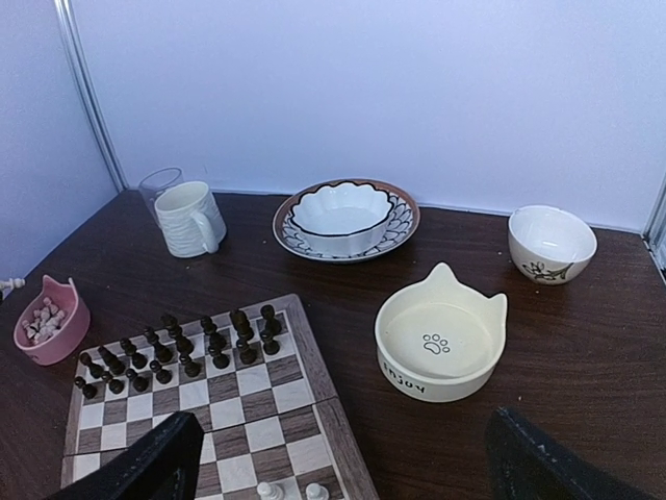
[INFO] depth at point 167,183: 53.2 cm
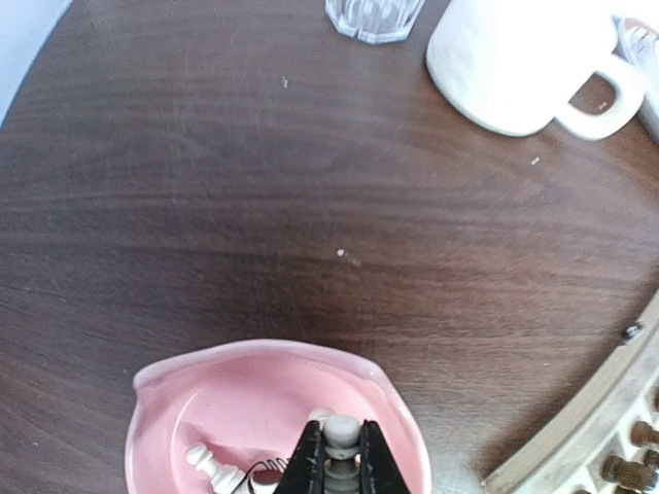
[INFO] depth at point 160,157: 17.6 cm
